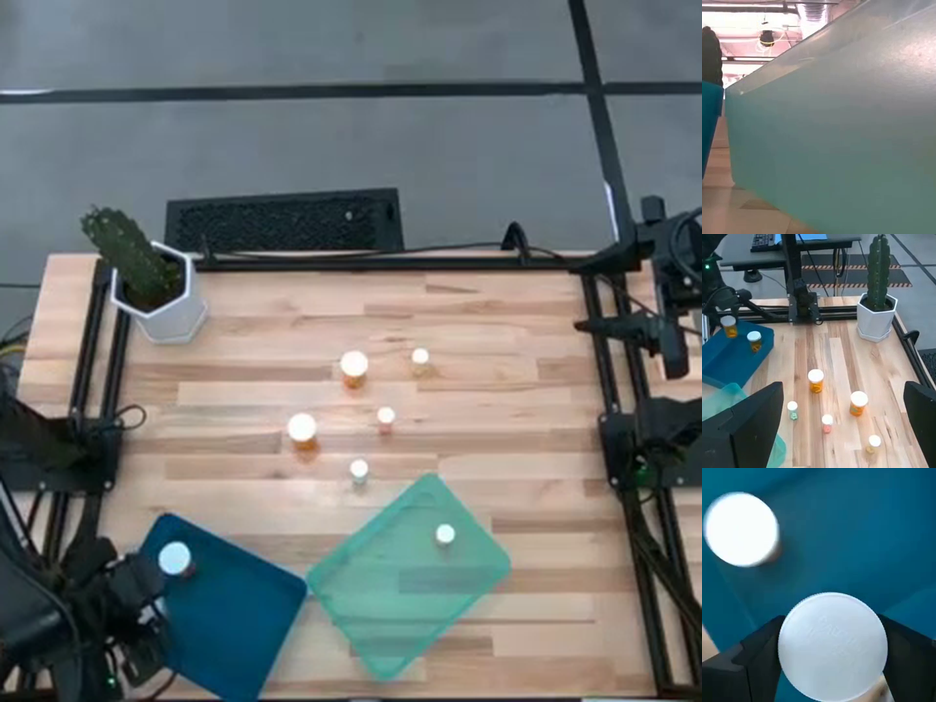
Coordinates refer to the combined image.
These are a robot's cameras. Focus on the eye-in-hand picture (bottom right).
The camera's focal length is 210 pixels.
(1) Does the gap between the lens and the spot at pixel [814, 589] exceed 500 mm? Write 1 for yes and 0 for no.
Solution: 0
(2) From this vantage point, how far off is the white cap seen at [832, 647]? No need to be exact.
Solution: about 85 mm
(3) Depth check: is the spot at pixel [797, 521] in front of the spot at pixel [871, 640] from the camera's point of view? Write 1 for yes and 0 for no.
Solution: 0
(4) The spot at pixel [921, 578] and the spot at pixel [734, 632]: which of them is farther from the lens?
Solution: the spot at pixel [921, 578]
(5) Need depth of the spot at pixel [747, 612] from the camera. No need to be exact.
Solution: about 207 mm
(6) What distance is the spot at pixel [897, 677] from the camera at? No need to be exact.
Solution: about 80 mm
